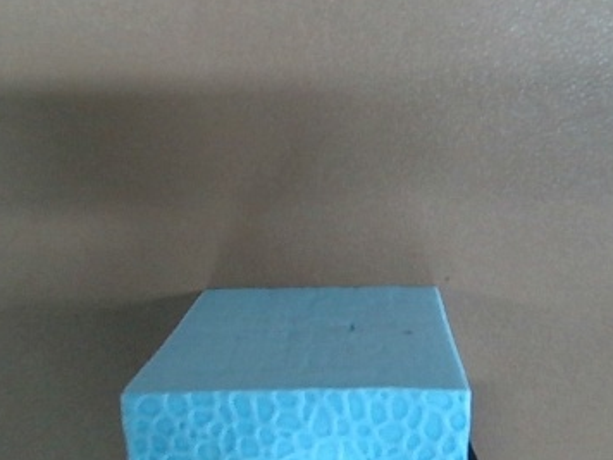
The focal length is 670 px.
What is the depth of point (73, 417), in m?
0.178
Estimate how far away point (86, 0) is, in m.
0.156
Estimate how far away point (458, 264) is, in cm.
16.5
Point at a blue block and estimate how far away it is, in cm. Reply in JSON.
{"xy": [297, 424], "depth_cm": 11.0}
